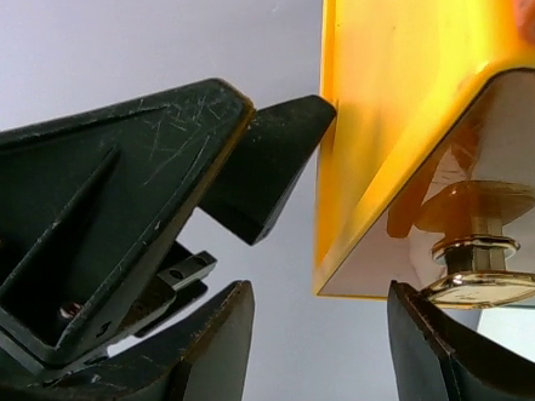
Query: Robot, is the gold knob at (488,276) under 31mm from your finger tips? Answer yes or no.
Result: no
